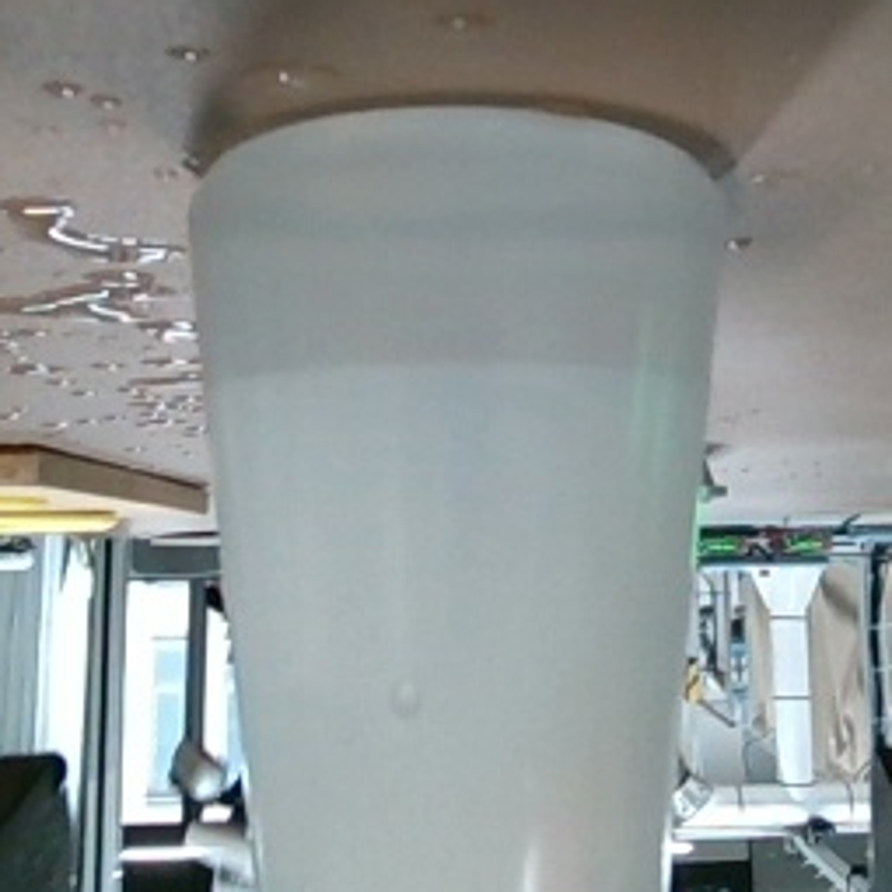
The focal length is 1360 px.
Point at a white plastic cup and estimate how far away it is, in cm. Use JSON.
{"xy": [459, 585], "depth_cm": 14.9}
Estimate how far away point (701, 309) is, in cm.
17.5
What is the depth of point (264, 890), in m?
0.163
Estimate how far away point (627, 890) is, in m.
0.155
